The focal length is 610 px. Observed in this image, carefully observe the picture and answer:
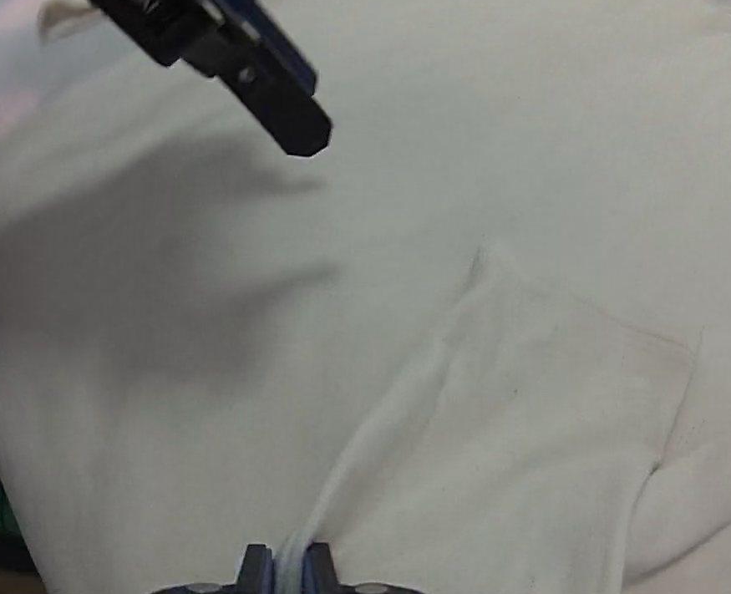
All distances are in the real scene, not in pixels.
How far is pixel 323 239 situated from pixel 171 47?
12.3 centimetres

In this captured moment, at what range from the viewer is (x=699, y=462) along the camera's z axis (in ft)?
0.64

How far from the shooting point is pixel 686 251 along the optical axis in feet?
0.81

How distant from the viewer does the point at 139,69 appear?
13.65 inches

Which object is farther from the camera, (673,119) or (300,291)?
(673,119)

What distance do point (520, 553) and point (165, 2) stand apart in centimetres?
18.7

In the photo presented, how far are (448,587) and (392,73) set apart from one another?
253 millimetres

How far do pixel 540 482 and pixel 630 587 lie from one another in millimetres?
47

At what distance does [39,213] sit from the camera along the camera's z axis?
0.28 m

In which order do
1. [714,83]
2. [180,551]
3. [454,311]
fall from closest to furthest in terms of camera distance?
[180,551] → [454,311] → [714,83]

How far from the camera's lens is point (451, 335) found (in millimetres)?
227

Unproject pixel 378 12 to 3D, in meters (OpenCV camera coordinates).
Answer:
(0.012, -0.177, 0.360)

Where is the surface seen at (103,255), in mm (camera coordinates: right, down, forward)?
(-116, -22, 263)

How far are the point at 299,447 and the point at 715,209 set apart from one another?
0.717ft

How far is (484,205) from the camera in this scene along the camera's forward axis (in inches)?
10.36

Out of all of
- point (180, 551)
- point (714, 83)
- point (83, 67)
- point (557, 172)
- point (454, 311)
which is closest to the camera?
point (180, 551)

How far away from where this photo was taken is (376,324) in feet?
0.76

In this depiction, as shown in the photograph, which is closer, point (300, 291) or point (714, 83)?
point (300, 291)

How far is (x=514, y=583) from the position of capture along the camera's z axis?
0.17 m

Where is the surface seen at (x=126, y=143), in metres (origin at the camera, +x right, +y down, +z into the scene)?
(-0.122, -0.085, 0.306)

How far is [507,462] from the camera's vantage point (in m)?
0.20

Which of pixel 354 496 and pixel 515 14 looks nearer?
pixel 354 496

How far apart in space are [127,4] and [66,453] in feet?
0.54
